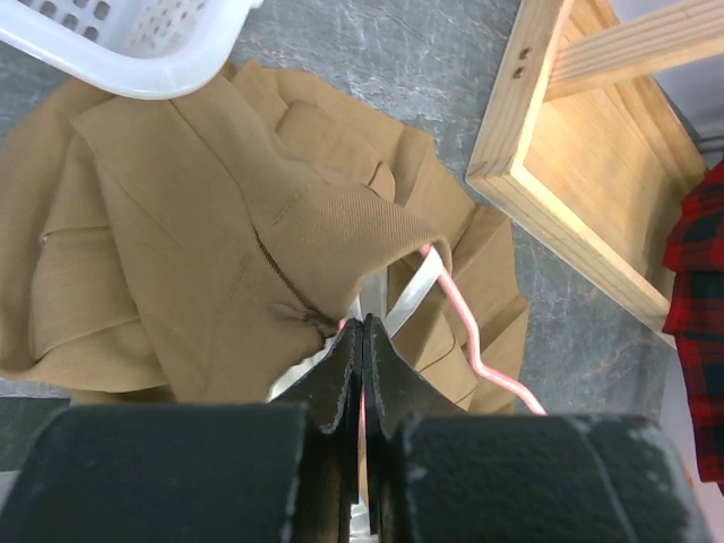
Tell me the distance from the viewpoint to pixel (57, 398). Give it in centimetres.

23.3 cm

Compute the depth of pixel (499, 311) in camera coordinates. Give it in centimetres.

42.9 cm

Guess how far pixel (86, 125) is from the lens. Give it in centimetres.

21.0 cm

